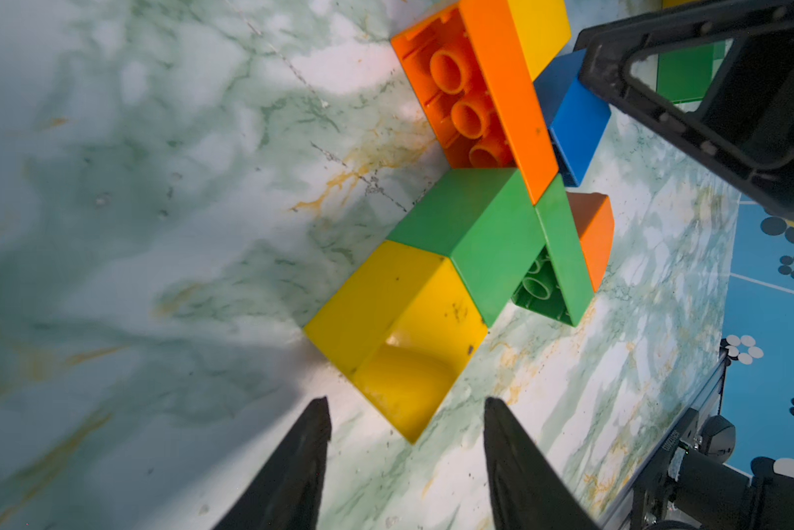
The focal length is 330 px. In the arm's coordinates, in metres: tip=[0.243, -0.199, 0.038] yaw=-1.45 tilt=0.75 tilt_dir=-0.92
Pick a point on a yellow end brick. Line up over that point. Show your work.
Yellow end brick: at (398, 320)
Going straight down, the gripper lands at: (399, 417)
Gap right in the picture ≈ -0.002 m
Gap up in the picture ≈ 0.030 m
Picture right, in the arm's axes = (cos(yaw), sin(yaw)) = (cos(-1.45), sin(-1.45)) = (0.121, -0.993)
Picture up, in the arm's axes = (-sin(yaw), cos(yaw)) = (0.993, 0.121)
Move = gap right × picture right + gap up × picture up = -0.002 × (0.121, -0.993) + 0.030 × (0.993, 0.121) = (0.030, 0.006) m
New position = tip + move = (0.243, -0.199) + (0.030, 0.006) = (0.273, -0.193) m
Length of the move = √(0.030² + 0.006²) = 0.031 m
Lined up before moving (within 0.02 m)? 0.031 ≥ 0.02, so no
